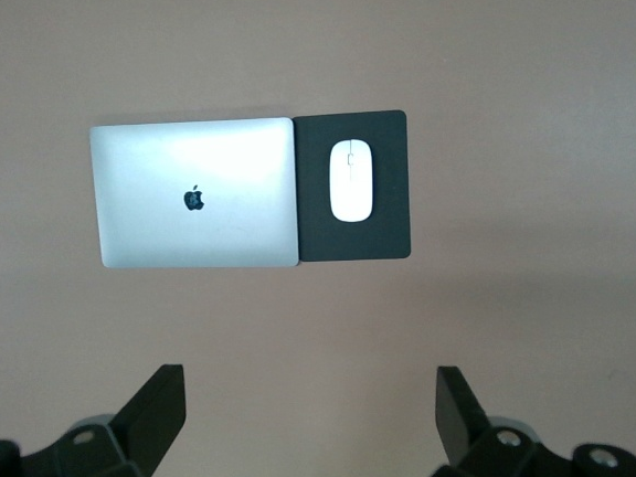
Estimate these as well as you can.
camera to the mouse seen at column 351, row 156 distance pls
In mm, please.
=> Approx. 591 millimeters
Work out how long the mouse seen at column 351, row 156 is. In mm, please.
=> Approx. 114 millimeters
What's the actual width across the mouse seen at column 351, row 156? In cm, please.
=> Approx. 6 centimeters
